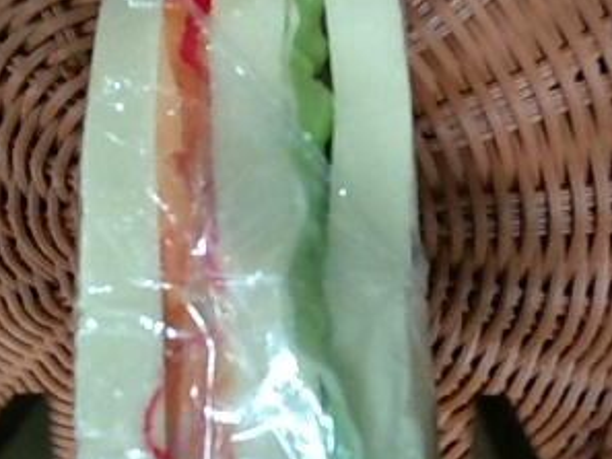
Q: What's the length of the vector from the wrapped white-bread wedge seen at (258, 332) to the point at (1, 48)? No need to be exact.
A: 10 centimetres
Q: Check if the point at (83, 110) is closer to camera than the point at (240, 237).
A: no
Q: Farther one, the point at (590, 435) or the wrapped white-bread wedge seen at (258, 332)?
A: the point at (590, 435)
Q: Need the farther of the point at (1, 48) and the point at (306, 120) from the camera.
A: the point at (1, 48)
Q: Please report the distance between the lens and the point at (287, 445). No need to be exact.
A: 11 centimetres
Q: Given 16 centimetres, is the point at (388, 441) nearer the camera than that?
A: yes
